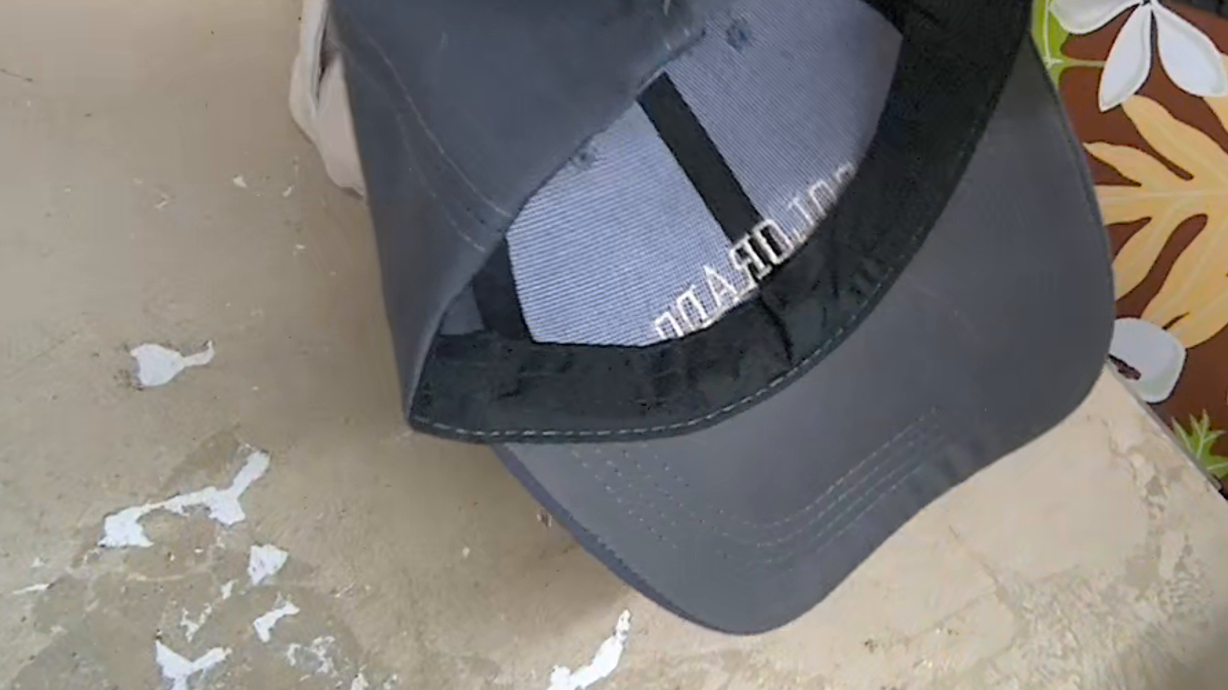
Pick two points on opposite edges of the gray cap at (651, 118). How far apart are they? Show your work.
Actual span ≈ 18.6 cm
Opposite edges: (357, 141), (1050, 87)
Span in the image = √((1050 − 357)² + (141 − 87)²) = 695 px
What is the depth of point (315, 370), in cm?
41.5
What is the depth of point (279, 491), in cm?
37.5
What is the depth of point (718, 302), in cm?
29.0
